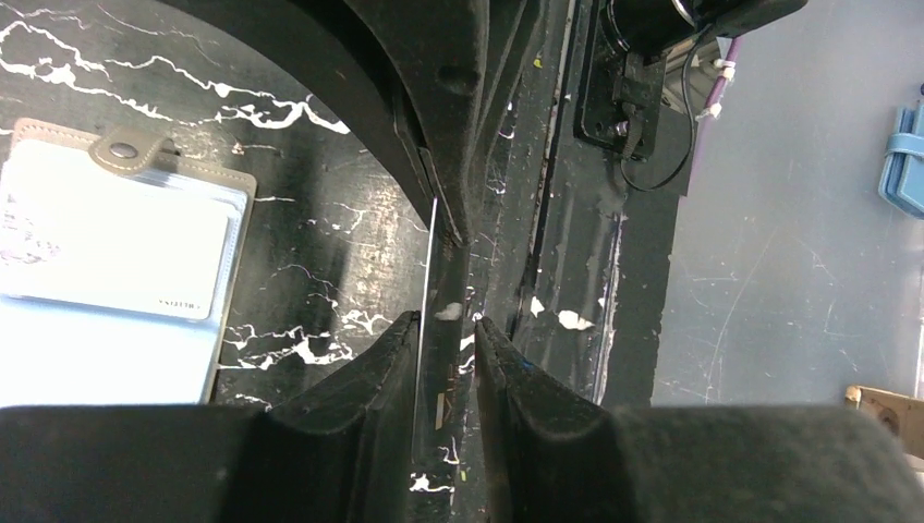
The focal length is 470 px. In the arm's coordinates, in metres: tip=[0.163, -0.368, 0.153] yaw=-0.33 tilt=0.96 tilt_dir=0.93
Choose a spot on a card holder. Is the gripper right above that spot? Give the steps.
Card holder: at (123, 229)
Spot straight below the gripper: (445, 321)
Offset right in the picture ≈ -0.111 m
Offset up in the picture ≈ 0.035 m
Picture right, in the arm's axes = (cos(yaw), sin(yaw)) = (cos(-0.33), sin(-0.33)) = (0.946, -0.324)
Picture up, in the arm's axes = (-sin(yaw), cos(yaw)) = (0.324, 0.946)
Move = offset right × picture right + offset up × picture up = -0.111 × (0.946, -0.324) + 0.035 × (0.324, 0.946) = (-0.094, 0.069) m
Goal = tip + move = (0.163, -0.368) + (-0.094, 0.069) = (0.069, -0.299) m
Length of the move = √((-0.094)² + 0.069²) = 0.117 m
Lined up (within 0.02 m)? 0.117 ≥ 0.02, so no
